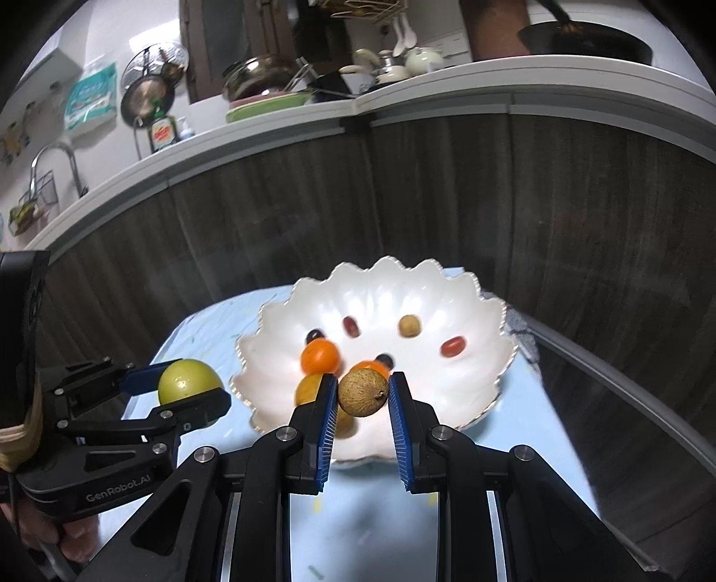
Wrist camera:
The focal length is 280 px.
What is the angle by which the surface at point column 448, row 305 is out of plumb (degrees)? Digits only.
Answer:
40
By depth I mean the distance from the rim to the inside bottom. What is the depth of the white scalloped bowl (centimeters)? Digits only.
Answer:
6.0
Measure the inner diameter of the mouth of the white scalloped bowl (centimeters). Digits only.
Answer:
27.1
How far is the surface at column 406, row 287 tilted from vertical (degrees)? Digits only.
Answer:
40
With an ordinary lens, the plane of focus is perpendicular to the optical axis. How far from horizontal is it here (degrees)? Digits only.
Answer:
58
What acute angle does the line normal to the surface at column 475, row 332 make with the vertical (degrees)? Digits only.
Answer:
54
